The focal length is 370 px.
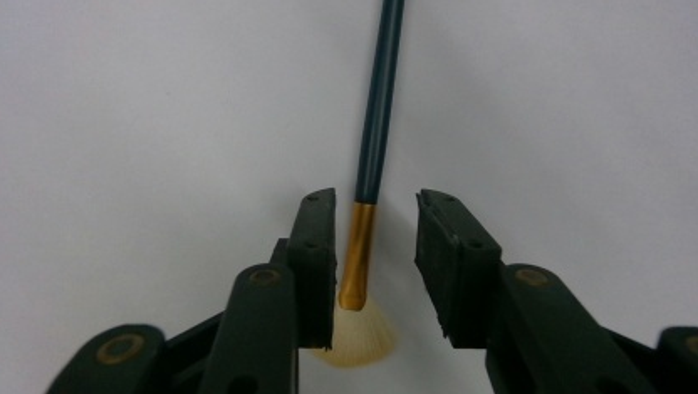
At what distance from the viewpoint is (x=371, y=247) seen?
0.125m

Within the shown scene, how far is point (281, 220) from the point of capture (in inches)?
4.78

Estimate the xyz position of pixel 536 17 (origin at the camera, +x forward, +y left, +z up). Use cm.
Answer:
(12.3, -6.3, 6.1)

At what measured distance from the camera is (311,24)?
115 mm

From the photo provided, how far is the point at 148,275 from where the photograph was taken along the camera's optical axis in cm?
11.9

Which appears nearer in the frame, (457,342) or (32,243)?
(457,342)

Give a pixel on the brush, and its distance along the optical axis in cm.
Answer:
(358, 252), 12.1 cm

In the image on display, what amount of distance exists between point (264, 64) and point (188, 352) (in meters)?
0.087

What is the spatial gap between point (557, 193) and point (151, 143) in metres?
0.140

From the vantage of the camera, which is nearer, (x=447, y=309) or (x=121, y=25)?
(x=447, y=309)

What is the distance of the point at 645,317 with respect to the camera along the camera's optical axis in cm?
14.2

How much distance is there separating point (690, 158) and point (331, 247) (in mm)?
146

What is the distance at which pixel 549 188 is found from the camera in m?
0.131

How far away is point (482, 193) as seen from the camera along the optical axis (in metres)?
0.128

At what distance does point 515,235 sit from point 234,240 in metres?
0.099

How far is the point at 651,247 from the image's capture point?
139 mm

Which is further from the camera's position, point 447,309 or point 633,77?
point 633,77

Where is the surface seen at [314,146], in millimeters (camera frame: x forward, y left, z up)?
(120, 11, 17)
